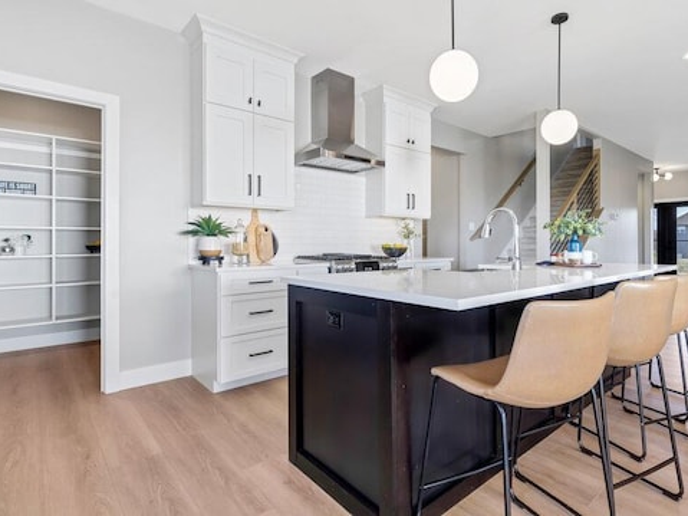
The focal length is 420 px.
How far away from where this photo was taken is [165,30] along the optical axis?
11.2 feet

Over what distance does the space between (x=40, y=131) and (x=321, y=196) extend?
9.26ft

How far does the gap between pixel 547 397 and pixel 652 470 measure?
829mm

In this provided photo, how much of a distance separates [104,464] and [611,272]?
2.83m

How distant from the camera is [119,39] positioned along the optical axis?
10.6ft

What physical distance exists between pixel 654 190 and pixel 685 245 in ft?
4.72

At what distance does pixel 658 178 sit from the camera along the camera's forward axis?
8.84 metres

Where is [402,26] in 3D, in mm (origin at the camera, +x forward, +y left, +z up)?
(3258, -464, 1791)

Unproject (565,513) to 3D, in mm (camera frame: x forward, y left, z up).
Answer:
(1576, -862, -995)

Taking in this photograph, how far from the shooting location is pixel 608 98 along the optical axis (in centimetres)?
466

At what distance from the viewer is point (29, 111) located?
444cm

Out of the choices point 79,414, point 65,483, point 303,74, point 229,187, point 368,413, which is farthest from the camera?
point 303,74

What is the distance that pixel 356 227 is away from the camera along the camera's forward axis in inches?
182

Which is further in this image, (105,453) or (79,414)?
(79,414)

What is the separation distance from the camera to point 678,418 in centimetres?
235

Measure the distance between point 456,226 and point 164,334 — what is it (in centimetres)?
412

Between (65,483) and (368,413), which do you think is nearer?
(368,413)

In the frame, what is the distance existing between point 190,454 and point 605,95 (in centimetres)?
525

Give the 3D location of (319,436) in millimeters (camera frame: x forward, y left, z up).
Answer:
(1886, 101, -784)

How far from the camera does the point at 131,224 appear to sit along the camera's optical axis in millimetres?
3280

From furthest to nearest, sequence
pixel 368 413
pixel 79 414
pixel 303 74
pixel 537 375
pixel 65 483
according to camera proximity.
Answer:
pixel 303 74, pixel 79 414, pixel 65 483, pixel 368 413, pixel 537 375

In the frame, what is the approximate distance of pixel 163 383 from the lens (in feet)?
11.1

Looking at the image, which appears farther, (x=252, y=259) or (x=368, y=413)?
(x=252, y=259)
